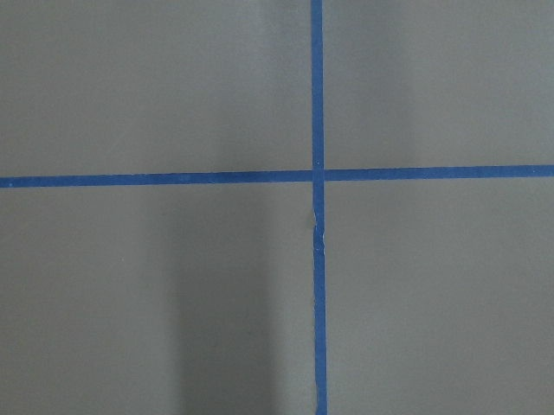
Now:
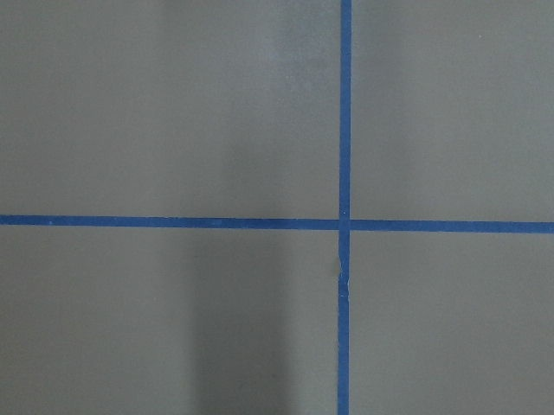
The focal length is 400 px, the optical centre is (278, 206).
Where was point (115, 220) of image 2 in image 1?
[78, 179]
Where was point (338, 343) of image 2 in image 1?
[314, 298]
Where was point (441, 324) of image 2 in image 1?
[420, 275]
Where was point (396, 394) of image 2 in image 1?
[374, 348]
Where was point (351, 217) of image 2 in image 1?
[325, 167]
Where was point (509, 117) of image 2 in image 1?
[490, 55]
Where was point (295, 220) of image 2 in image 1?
[267, 172]
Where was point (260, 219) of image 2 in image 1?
[230, 172]
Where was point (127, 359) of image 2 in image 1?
[98, 322]
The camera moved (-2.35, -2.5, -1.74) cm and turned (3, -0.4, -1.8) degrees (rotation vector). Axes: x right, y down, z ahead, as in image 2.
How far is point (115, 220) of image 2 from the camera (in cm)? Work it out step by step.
Same point in image 1: (78, 179)
Lens distortion: small
Without the rotation = (78, 179) rotated by (-3, 0.4, 1.8) degrees = (83, 194)
Parallax in x = 83 - 115 = -32 px
Pixels from centre = 83 - 278 = -195 px
Depth = (focal length × move right - pixels from centre × move ahead) / parallax = (400 × (-2.35) - (-195) × (-1.74)) / (-32) = (-940 - 339.3) / (-32) = -1279.3 / (-32) = 40.0 cm
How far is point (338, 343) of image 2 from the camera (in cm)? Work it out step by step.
Same point in image 1: (314, 298)
Lens distortion: small
Without the rotation = (314, 298) rotated by (-3, 0.4, 1.8) degrees = (314, 322)
Parallax in x = 314 - 338 = -24 px
Pixels from centre = 314 - 278 = 36 px
Depth = (focal length × move right - pixels from centre × move ahead) / parallax = (400 × (-2.35) - 36 × (-1.74)) / (-24) = (-940 - (-62.64)) / (-24) = -877.36 / (-24) = 36.6 cm
